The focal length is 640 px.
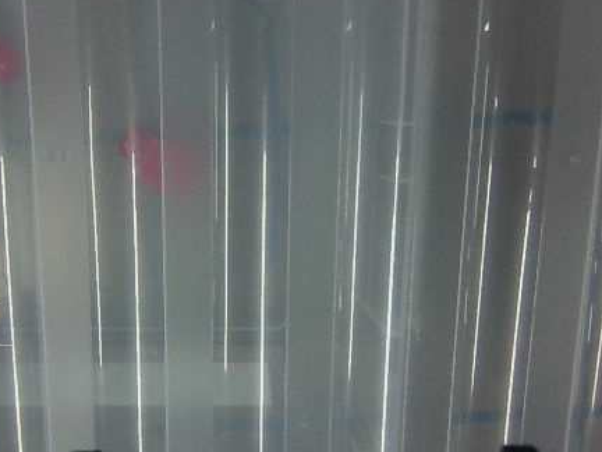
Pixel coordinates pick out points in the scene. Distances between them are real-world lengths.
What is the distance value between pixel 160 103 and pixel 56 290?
4.23 inches

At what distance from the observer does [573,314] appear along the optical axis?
0.334 meters

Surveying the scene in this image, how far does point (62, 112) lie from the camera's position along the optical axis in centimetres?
29.8

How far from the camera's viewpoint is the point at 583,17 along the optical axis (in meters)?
0.304

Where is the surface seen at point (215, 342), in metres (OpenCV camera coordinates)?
(-0.044, 0.060, 0.328)

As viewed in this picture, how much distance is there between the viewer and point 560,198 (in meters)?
0.321

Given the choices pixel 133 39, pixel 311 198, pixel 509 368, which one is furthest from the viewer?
pixel 509 368

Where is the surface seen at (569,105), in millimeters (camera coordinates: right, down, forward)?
(126, -57, 312)

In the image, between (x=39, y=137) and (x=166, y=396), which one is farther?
(x=166, y=396)

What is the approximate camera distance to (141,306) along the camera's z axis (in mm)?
322

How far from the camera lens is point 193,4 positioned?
0.963 feet

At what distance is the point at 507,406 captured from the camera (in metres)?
0.342

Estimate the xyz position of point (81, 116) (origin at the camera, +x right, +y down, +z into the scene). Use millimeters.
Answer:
(-104, -52, 299)

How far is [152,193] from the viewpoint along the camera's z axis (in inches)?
12.22

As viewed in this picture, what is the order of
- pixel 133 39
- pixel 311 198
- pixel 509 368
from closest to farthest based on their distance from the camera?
pixel 133 39 < pixel 311 198 < pixel 509 368

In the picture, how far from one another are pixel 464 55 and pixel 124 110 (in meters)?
0.161

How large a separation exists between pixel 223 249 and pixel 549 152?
0.537 ft

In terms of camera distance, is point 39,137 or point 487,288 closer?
point 39,137

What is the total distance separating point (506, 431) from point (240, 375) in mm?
142

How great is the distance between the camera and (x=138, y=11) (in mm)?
292

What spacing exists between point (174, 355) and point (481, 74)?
203 millimetres

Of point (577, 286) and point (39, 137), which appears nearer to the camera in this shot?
point (39, 137)

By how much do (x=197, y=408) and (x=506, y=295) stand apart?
0.168 metres
